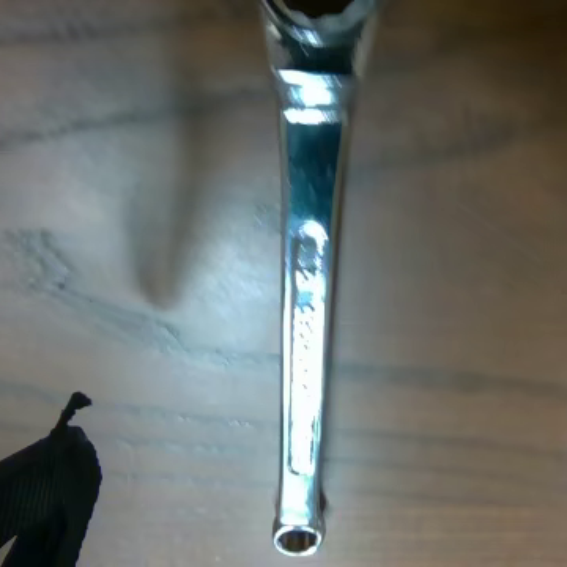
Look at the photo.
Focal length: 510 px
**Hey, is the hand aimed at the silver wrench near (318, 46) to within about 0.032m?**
no

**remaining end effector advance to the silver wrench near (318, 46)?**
roughly 0.8cm

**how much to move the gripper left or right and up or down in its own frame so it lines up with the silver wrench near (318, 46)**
left by 0.2cm, up by 7.1cm

